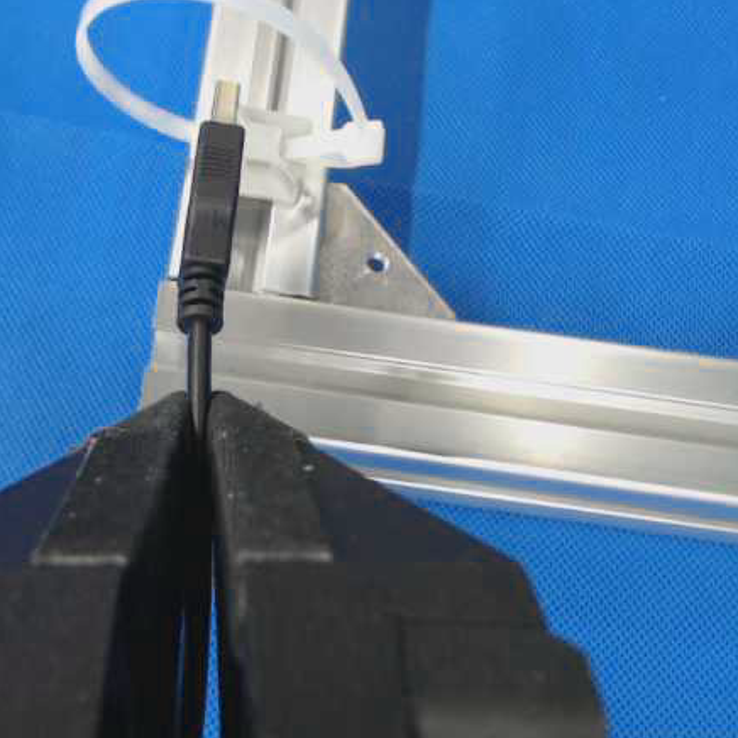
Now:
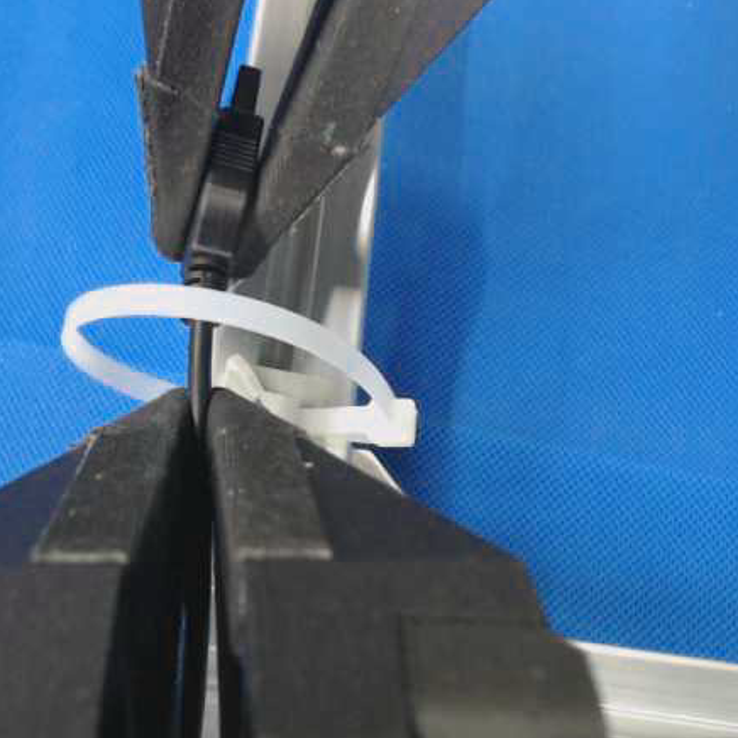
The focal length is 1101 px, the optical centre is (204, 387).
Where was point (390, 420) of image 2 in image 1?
[362, 135]
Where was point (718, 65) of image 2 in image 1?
out of view
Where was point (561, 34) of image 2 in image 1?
out of view
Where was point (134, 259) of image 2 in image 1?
[135, 51]
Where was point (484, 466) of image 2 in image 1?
[449, 221]
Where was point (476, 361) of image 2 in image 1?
[442, 135]
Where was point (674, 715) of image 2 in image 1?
[608, 393]
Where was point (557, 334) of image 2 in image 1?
[515, 112]
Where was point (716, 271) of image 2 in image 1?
[659, 60]
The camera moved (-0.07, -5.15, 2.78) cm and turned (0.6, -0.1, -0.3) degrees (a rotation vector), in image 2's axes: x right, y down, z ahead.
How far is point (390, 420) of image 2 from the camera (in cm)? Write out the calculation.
In image 1: (362, 135)
Lens distortion: small
With the camera's turn undone = (362, 135) rotated by (-0.6, 0.1, 0.3) degrees = (365, 148)
Shift in y = 148 − 420 = -272 px
Pixels from centre = 148 − 387 = -239 px
Depth = (focal length × move down − pixels from centre × move ahead) / shift = (1101 × (-5.15) − (-239) × 2.78) / (-272) = (-5670.15 − (-664.42)) / (-272) = -5005.73 / (-272) = 18.4 cm
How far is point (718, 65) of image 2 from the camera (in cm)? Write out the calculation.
In image 1: out of view, so can't triangulate
Depth by eye ≈ 26.4 cm
